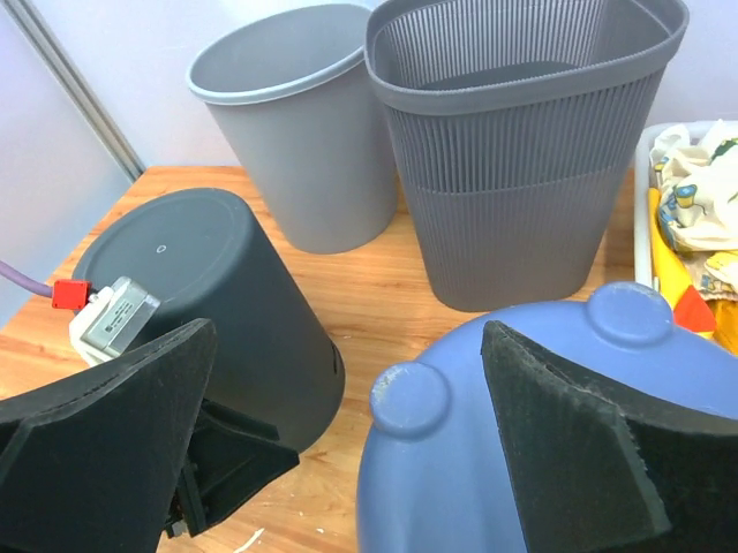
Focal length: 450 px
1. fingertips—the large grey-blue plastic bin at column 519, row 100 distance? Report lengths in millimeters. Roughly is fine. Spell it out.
Two hundred forty-nine millimetres
